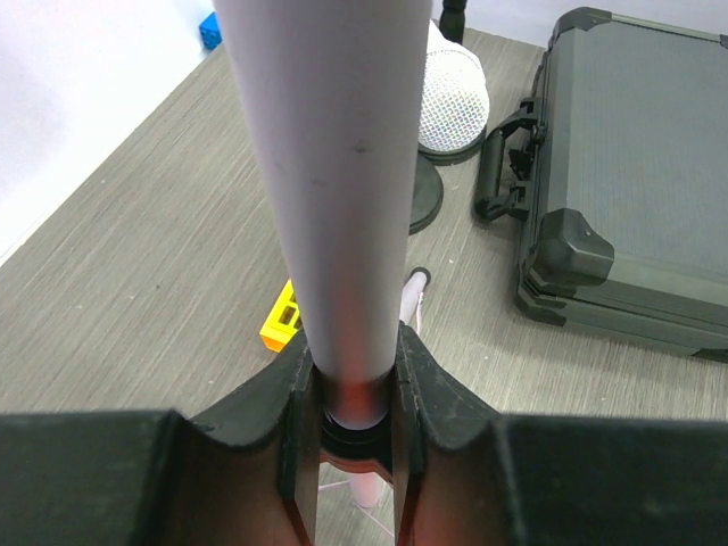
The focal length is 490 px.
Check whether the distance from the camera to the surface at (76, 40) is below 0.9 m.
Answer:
Yes
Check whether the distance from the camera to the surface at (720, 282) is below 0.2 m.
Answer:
No
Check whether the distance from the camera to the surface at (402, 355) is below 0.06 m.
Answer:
No
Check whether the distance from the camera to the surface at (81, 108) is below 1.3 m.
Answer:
Yes
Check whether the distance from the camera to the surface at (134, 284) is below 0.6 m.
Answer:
Yes
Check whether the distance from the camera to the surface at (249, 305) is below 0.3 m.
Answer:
No
